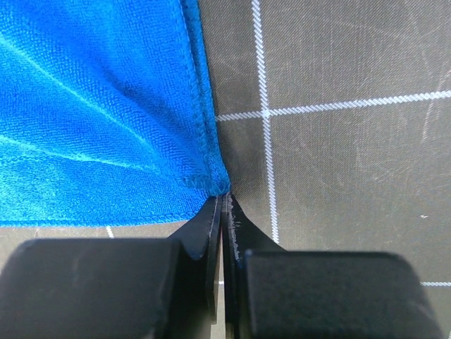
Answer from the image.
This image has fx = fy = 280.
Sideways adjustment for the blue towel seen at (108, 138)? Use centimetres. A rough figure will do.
Compared with the fingertips, the blue towel seen at (108, 138) sits off to the side by 5 cm to the left.
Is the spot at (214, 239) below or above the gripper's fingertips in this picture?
In the picture, the spot at (214, 239) is below the gripper's fingertips.
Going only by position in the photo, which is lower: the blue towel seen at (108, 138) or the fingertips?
The fingertips are lower in the photo.
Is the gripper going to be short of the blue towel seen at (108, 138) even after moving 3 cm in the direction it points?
no
